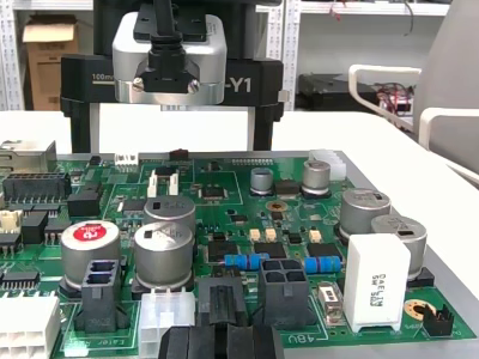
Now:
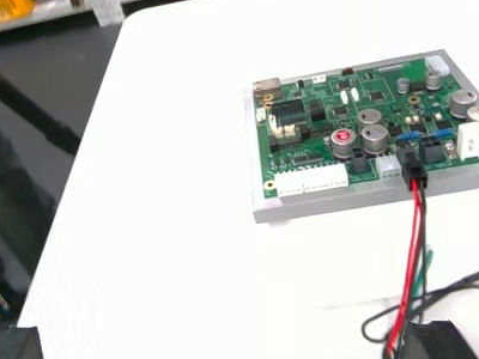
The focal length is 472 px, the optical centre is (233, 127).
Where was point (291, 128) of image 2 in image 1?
[13, 219]
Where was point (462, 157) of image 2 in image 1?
[355, 322]
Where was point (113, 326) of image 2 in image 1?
out of view
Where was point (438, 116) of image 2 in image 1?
[315, 236]
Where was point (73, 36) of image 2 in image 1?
out of view
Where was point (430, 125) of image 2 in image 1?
[296, 249]
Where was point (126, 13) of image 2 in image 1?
hidden
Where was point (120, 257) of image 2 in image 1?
out of view
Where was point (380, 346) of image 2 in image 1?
out of view
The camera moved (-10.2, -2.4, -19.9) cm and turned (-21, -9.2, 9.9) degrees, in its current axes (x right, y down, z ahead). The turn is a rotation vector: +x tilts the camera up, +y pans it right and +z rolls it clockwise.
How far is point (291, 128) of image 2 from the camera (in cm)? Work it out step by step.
Same point in image 1: (13, 219)
Lens distortion: small
With the camera's turn undone = (13, 219) rotated by (21, 9.2, -9.9) degrees = (105, 72)
Shift in x = 105 - 291 = -186 px
Pixels from centre = 105 - 233 = -128 px
Depth = (focal length * move right - pixels from centre * move ahead) / shift = (472 * (-10.2) - (-128) * (-19.9)) / (-186) = (-4814.4 - 2547.2) / (-186) = -7361.6 / (-186) = 39.6 cm
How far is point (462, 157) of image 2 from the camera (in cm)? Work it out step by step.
Same point in image 1: (355, 322)
Lens distortion: small
With the camera's turn undone = (355, 322) rotated by (21, 9.2, -9.9) degrees = (446, 116)
Shift in y = 116 - 157 = -41 px
Pixels from centre = 116 - 127 = -11 px
Depth = (focal length * move down - pixels from centre * move ahead) / shift = (472 * (-2.4) - (-11) * (-19.9)) / (-41) = (-1132.8 - 218.9) / (-41) = -1351.7 / (-41) = 33.0 cm
